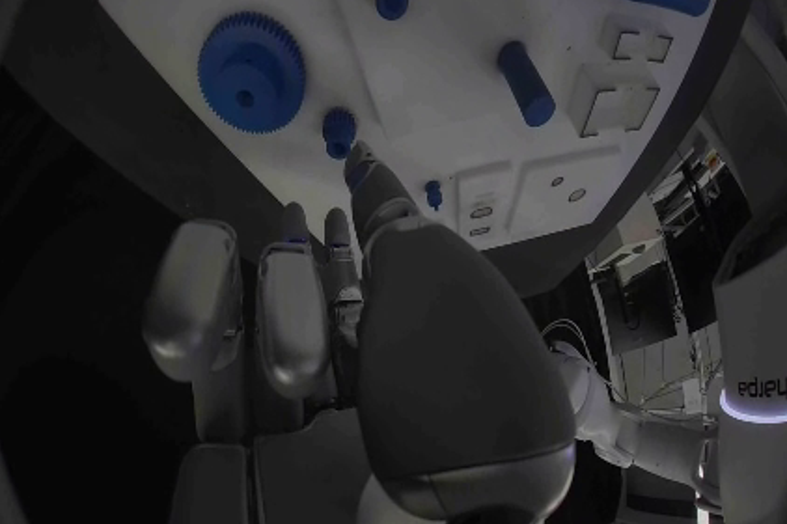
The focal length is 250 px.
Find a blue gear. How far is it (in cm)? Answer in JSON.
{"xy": [248, 69], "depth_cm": 10.1}
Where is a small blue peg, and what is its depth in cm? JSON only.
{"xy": [338, 129], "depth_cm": 14.6}
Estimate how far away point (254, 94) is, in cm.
11.2
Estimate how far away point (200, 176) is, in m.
0.181
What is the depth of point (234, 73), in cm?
10.1
